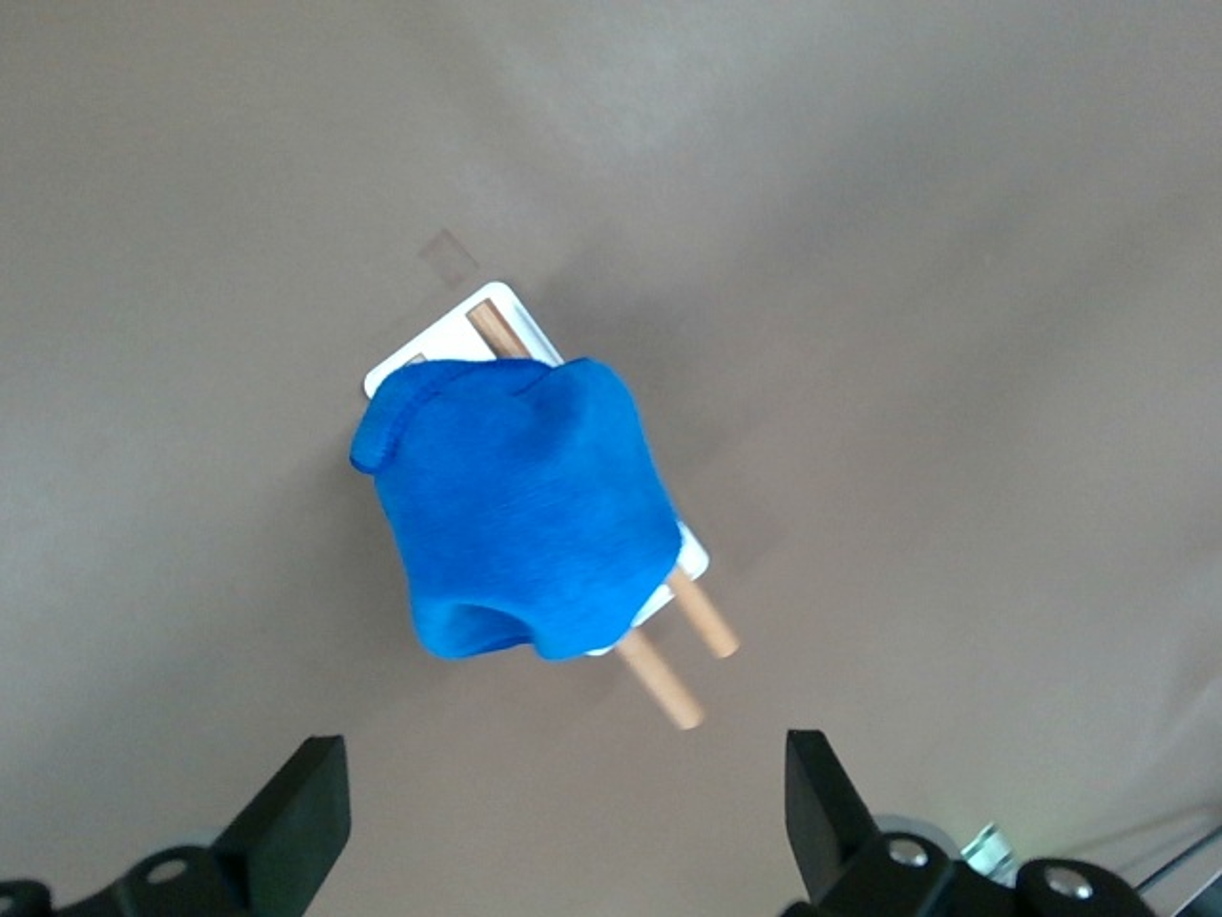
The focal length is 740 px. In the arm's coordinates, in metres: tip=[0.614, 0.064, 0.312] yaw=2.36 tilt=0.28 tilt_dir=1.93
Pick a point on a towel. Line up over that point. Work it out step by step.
Towel: pixel (520, 509)
Going straight down, the gripper lands at: (504, 557)
Error right in the picture ≈ 0.009 m
Error up in the picture ≈ 0.017 m
Picture right, in the arm's axes = (cos(yaw), sin(yaw)) = (cos(2.36), sin(2.36)) = (-0.710, 0.704)
Picture up, in the arm's axes = (-sin(yaw), cos(yaw)) = (-0.704, -0.710)
Move = error right · picture right + error up · picture up = 0.009 · (-0.710, 0.704) + 0.017 · (-0.704, -0.710) = (-0.018, -0.006) m
Goal = tip + move = (0.614, 0.064) + (-0.018, -0.006) = (0.596, 0.058) m
Length of the move = √((-0.018)² + (-0.006)²) = 0.019 m
Lined up before the move (within 0.02 m)? 0.019 < 0.02, so yes
